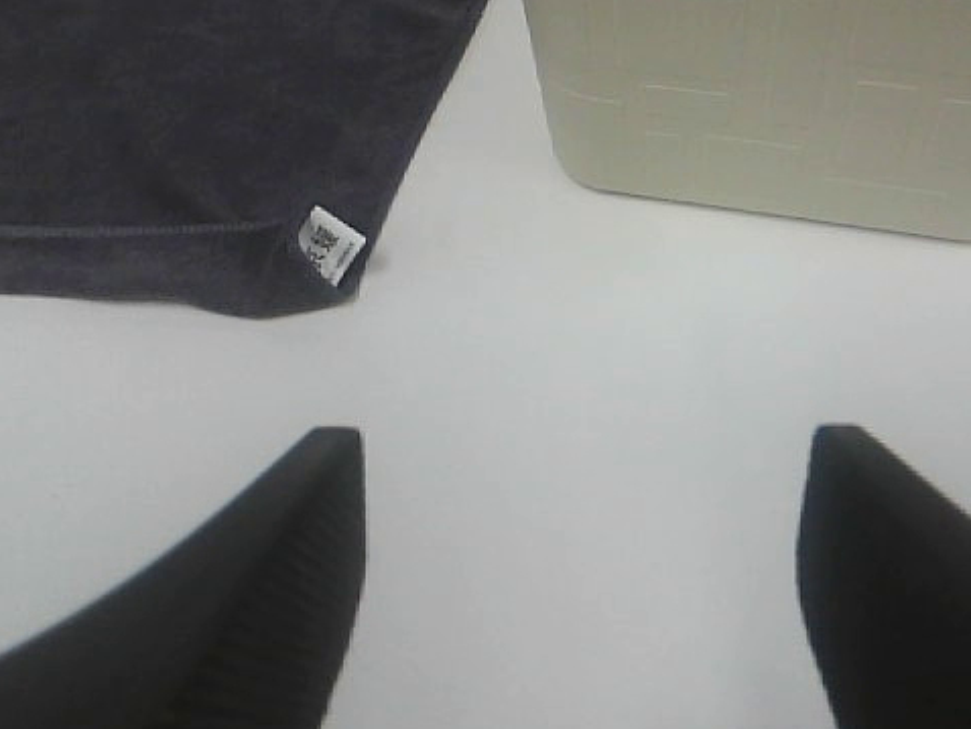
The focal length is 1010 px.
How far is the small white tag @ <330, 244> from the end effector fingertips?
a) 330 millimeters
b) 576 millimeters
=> a
